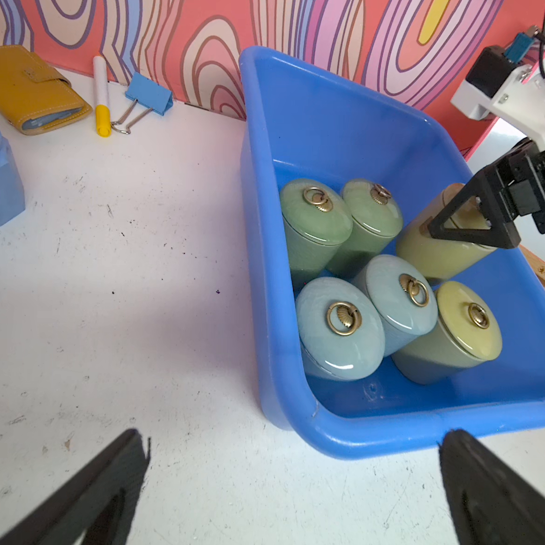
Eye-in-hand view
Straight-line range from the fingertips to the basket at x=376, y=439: 9 centimetres.
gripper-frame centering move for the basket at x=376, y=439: Right: 4 centimetres; down: 6 centimetres.
